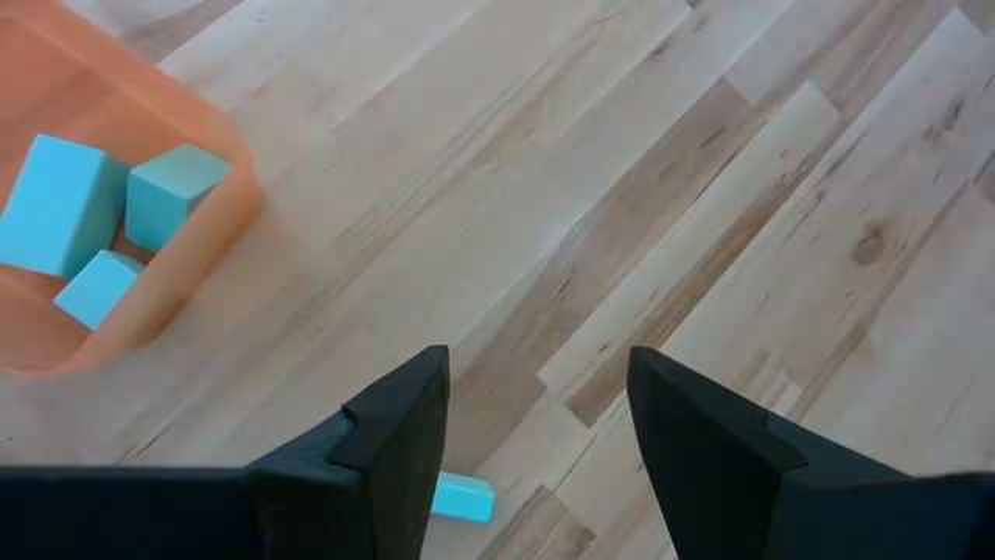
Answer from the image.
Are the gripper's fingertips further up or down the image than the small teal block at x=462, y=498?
up
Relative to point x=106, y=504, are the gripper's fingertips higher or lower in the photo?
higher
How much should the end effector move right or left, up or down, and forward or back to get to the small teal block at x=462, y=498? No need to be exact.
left by 3 centimeters, down by 13 centimeters, forward by 10 centimeters
